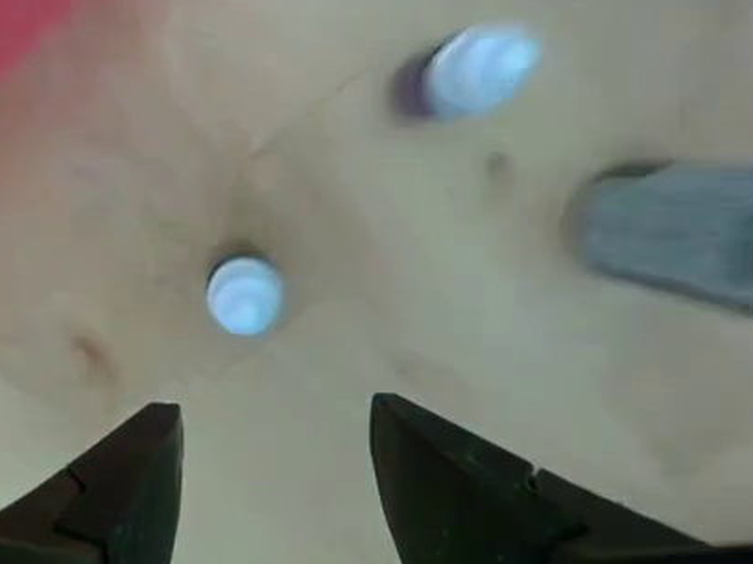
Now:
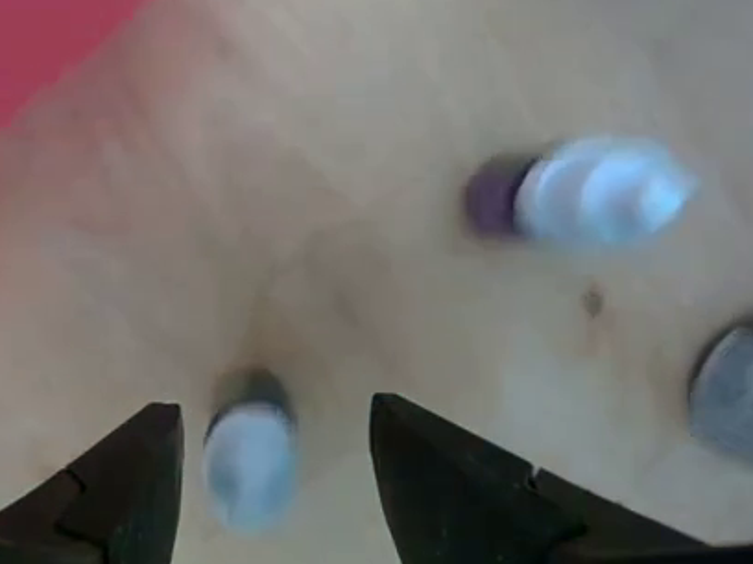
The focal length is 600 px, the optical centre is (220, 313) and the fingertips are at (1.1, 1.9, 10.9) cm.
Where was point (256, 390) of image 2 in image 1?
[241, 257]
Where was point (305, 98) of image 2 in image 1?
[257, 17]
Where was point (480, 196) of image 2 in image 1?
[401, 85]
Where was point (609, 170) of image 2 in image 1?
[480, 48]
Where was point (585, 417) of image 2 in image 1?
[498, 255]
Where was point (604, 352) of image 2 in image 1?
[510, 204]
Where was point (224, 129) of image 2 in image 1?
[193, 47]
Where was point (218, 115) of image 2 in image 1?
[188, 35]
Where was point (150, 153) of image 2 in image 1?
[137, 72]
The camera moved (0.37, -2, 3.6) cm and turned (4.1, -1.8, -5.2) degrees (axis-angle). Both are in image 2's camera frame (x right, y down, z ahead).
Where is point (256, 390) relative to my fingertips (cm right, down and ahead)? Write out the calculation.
In image 1: (241, 257)
Lens distortion: small
Corrected for the turn = (241, 257) rotated by (-4.1, 1.8, 5.2) degrees = (263, 303)
Disparity in y = 303 - 390 = -87 px
Pixels from centre = 303 - 313 = -10 px
Depth = (focal length · move down - pixels from centre · move ahead) / disparity = (600 · (-2) - (-10) · 3.6) / (-87) = (-1200 - (-36)) / (-87) = -1164 / (-87) = 13.4 cm
Right of the camera = (x - centre x) · depth / focal length = (256 - 220) · 13.4 / 600 = 0.8 cm
Down from the camera = (y - centre y) · depth / focal length = (390 - 313) · 13.4 / 600 = 1.7 cm
From the fingertips = (right, down, depth) - fingertips = (0.8, 1.7, 13.4) - (1.1, 1.9, 10.9) = (-0.3, -0.2, 2.5) cm
Between the fingers? no
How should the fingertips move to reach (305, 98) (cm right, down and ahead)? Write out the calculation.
In image 1: (257, 17)
Lens distortion: small
Corrected for the turn = (257, 17) rotated by (-4.1, 1.8, 5.2) degrees = (299, 73)
Disparity in y = 73 - 98 = -25 px
Pixels from centre = 73 - 313 = -240 px
Depth = (focal length · move down - pixels from centre · move ahead) / disparity = (600 · (-2) - (-240) · 3.6) / (-25) = (-1200 - (-864)) / (-25) = -336 / (-25) = 13.4 cm
Right of the camera = (x - centre x) · depth / focal length = (305 - 220) · 13.4 / 600 = 1.9 cm
Down from the camera = (y - centre y) · depth / focal length = (98 - 313) · 13.4 / 600 = -4.8 cm
From the fingertips = (right, down, depth) - fingertips = (1.9, -4.8, 13.4) - (1.1, 1.9, 10.9) = (0.8, -6.7, 2.5) cm
Between the fingers? no
